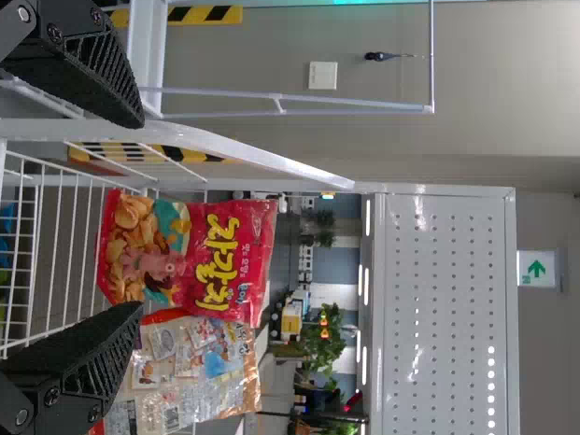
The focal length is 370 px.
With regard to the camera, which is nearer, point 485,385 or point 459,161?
point 485,385

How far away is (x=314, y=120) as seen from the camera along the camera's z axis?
156.2 centimetres

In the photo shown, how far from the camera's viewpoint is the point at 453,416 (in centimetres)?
48.7

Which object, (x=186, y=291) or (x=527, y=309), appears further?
(x=527, y=309)

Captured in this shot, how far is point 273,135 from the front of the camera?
1578 mm

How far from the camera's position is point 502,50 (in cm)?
150.4

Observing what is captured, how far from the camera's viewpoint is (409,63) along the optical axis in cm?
153.7

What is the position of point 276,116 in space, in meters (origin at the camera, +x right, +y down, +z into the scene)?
(-0.057, -0.438, 1.581)

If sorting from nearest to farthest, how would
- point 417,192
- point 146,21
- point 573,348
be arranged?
point 417,192, point 146,21, point 573,348

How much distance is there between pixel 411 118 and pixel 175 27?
1154mm

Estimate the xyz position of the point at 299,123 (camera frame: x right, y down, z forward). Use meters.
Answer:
(0.040, -0.402, 1.568)

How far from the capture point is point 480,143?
1.482 m

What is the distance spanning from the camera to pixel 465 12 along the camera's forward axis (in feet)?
5.036

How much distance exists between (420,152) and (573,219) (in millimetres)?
1370

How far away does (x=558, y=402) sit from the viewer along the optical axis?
7.253 ft

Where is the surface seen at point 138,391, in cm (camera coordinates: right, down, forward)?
(-17.9, 20.7, 43.2)

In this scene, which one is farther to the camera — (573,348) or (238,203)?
(573,348)

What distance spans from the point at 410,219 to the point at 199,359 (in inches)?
13.25

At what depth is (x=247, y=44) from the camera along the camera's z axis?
1.632m

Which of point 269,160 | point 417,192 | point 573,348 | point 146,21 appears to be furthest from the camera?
point 573,348

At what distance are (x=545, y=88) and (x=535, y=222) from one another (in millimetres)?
1074

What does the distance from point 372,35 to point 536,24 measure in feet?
2.183

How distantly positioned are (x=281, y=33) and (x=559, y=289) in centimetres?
219.9
